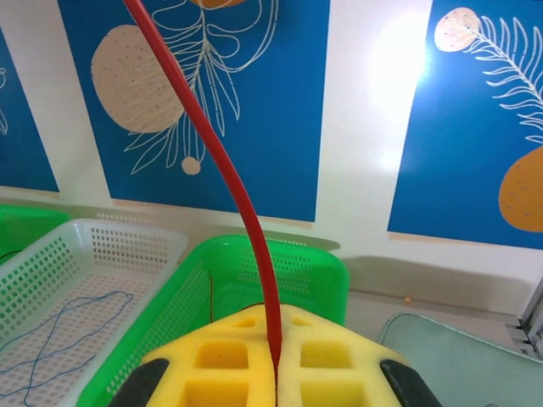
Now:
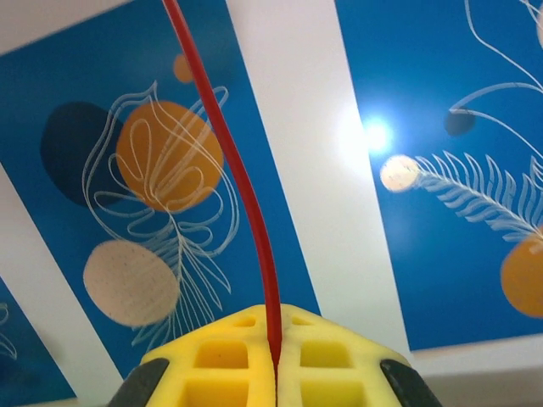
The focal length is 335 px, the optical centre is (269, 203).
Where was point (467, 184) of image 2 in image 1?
[519, 66]
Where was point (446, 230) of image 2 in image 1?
[475, 113]
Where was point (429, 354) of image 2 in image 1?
[404, 239]
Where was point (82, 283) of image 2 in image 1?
[89, 68]
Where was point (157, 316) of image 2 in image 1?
[157, 127]
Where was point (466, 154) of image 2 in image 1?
[535, 29]
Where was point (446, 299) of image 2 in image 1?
[443, 188]
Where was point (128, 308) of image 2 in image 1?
[130, 109]
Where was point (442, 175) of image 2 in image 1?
[499, 47]
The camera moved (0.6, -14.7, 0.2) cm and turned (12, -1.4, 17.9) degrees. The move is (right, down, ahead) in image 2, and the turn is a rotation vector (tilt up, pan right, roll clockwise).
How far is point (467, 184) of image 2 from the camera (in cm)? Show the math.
Same point in image 1: (519, 66)
Lens distortion: small
Corrected for the turn = (519, 66) rotated by (-12, 1.4, -17.9) degrees = (470, 75)
Disparity in y = 75 - 184 = -109 px
Pixels from centre = 75 - 203 = -128 px
Depth = (focal length * move down - pixels from centre * move ahead) / disparity = (335 * (-14.7) - (-128) * 0.2) / (-109) = (-4924.5 - (-25.6)) / (-109) = -4898.9 / (-109) = 44.9 cm
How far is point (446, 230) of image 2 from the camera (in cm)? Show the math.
Same point in image 1: (475, 113)
Lens distortion: small
Corrected for the turn = (475, 113) rotated by (-12, 1.4, -17.9) degrees = (450, 126)
Disparity in y = 126 - 230 = -104 px
Pixels from centre = 126 - 203 = -77 px
Depth = (focal length * move down - pixels from centre * move ahead) / disparity = (335 * (-14.7) - (-77) * 0.2) / (-104) = (-4924.5 - (-15.4)) / (-104) = -4909.1 / (-104) = 47.2 cm
